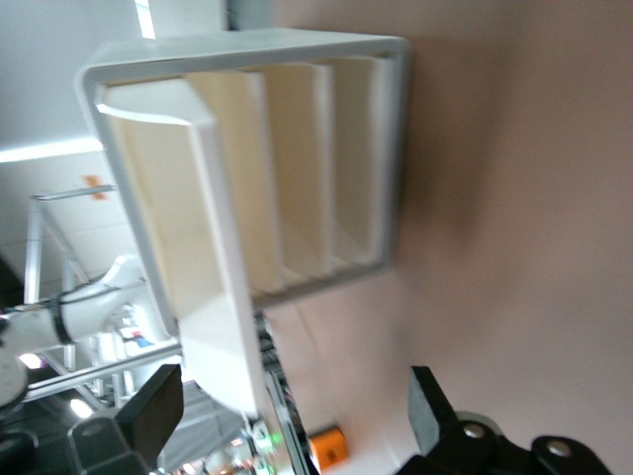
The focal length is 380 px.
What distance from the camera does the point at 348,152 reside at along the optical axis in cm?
44.6

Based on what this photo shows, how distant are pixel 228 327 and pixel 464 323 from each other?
0.774 ft

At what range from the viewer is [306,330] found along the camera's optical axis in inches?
39.93

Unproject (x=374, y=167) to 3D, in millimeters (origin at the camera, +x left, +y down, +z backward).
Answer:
(-64, -87, -450)

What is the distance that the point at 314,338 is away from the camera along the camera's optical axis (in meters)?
0.96

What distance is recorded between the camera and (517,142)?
285 millimetres

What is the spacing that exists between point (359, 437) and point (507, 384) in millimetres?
542

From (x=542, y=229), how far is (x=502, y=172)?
54mm

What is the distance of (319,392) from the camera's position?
1.03 metres

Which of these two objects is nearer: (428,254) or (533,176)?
(533,176)

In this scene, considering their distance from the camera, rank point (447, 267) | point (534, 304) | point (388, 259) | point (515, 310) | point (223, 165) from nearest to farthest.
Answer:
point (223, 165)
point (534, 304)
point (515, 310)
point (447, 267)
point (388, 259)

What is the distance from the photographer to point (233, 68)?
0.32 meters

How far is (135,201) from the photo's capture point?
1.106 feet

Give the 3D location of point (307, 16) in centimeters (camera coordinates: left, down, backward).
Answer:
(1.9, -33.7, -56.9)

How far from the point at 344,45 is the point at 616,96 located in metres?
0.22

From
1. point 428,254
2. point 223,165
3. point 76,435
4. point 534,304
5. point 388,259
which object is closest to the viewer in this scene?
point 76,435

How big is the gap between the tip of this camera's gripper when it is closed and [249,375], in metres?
0.18

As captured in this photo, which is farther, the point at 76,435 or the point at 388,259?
the point at 388,259

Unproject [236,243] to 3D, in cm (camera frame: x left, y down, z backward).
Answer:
(5.8, 0.2, -26.9)

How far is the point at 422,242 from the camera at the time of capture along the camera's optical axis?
1.414 ft

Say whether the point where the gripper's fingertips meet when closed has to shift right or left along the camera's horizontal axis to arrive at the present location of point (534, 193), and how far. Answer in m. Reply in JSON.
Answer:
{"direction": "right", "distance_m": 0.169}

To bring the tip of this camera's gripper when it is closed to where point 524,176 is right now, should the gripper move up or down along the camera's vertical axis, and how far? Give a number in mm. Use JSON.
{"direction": "up", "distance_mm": 111}

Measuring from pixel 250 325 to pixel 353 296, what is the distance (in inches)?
14.25

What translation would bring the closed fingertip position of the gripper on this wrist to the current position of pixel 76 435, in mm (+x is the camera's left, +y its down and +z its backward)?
(55, -10, 62)

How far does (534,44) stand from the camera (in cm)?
25.5

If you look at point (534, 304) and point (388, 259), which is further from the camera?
point (388, 259)

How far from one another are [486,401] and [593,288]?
189 millimetres
